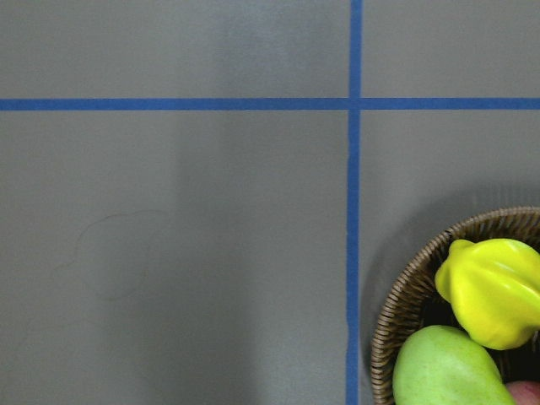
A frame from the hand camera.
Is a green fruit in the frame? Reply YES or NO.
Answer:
YES
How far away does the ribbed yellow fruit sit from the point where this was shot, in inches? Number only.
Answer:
9.9
